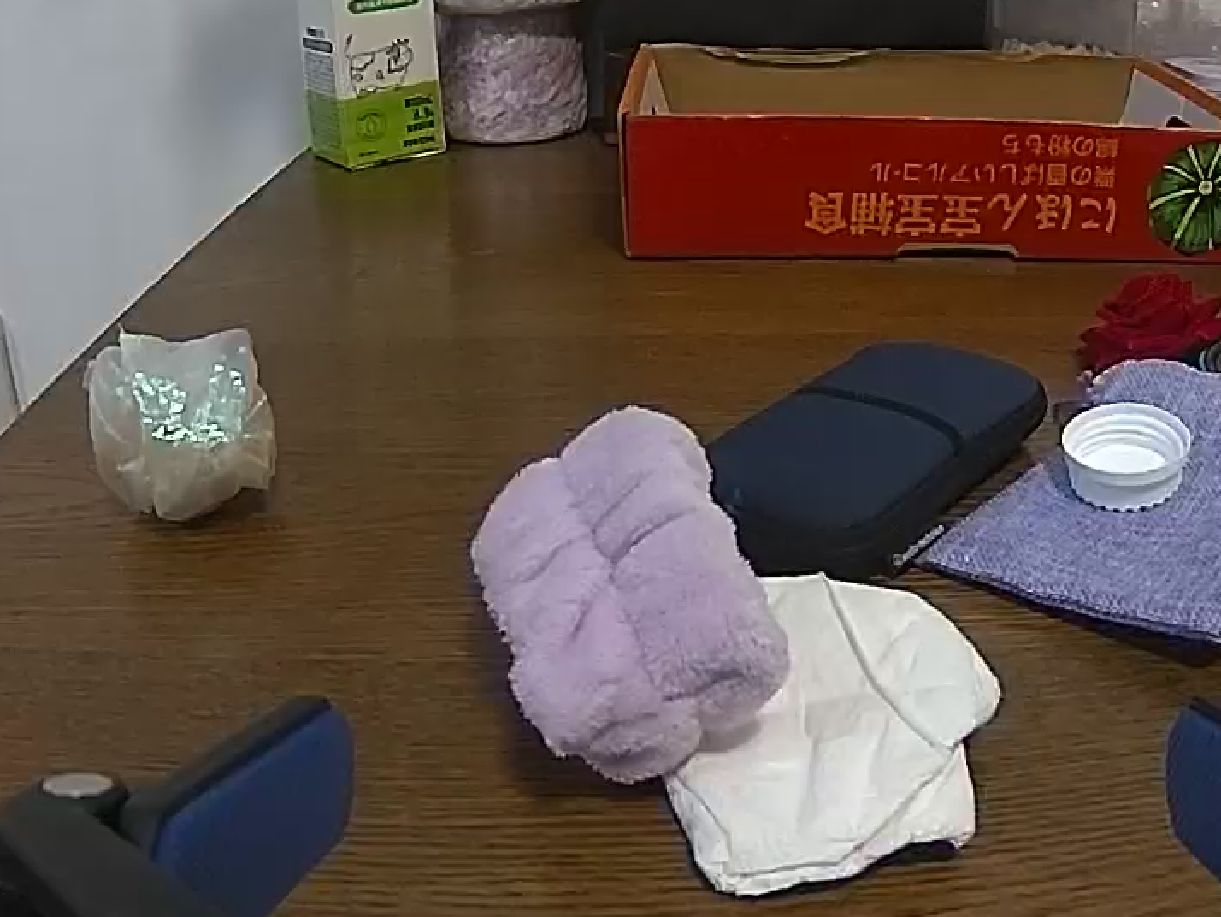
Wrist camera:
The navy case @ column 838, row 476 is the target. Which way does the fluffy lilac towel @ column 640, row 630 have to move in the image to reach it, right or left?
Right
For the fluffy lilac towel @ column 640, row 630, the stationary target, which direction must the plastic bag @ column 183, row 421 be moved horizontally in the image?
Right
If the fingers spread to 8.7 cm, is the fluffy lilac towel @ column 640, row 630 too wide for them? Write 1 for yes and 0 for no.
0
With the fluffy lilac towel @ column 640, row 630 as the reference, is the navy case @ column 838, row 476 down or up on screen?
Up
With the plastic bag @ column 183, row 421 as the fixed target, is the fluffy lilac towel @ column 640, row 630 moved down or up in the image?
Up
